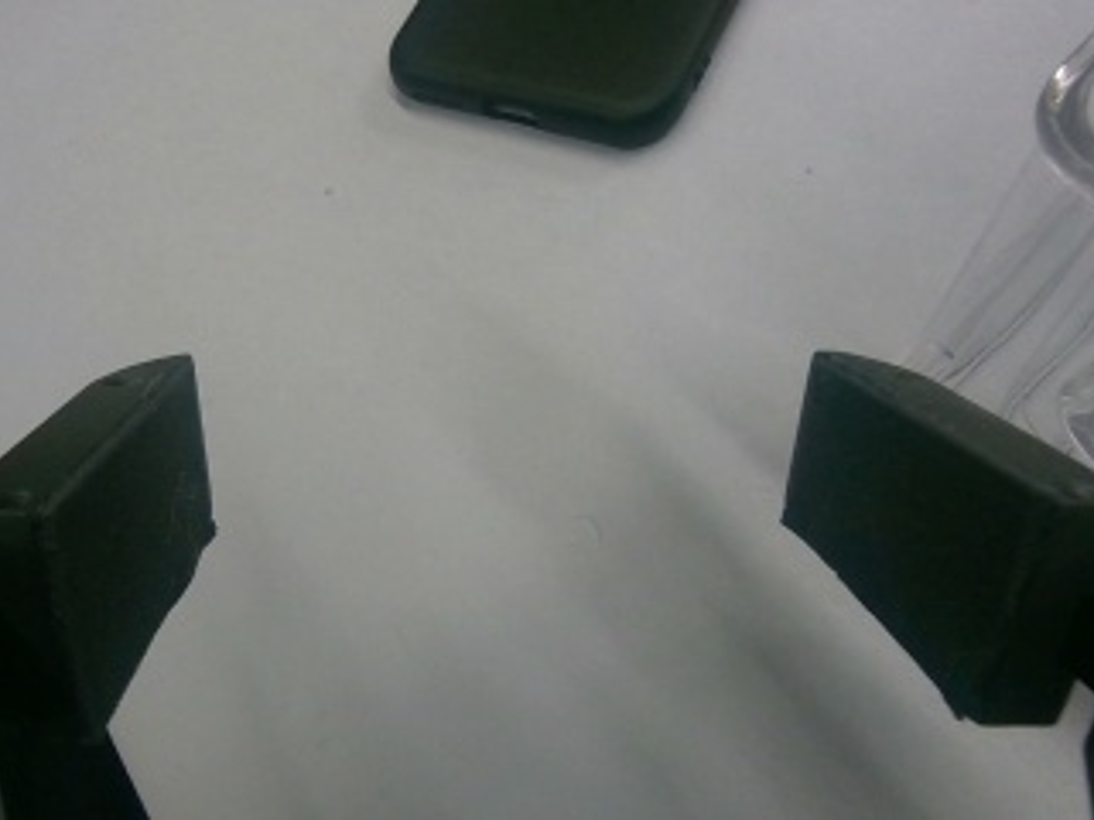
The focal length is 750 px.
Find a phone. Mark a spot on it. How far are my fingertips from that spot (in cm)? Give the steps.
Where the fingertips would meet: at (505, 453), depth ~ 11.2 cm
Phone: at (582, 70), depth ~ 16.9 cm
Ahead = object depth - fingertip depth = 16.9 - 11.2 = 5.7 cm
Right of the fingertips ~ 2.2 cm
Down from the fingertips ~ -8.4 cm
Total distance = sqrt(ahead**2 + right**2 + down**2) = sqrt(5.7**2 + 2.2**2 + (-8.4)**2) = 10.4 cm
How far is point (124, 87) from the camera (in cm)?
23.2
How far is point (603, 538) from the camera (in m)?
0.139
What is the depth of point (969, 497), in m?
0.070
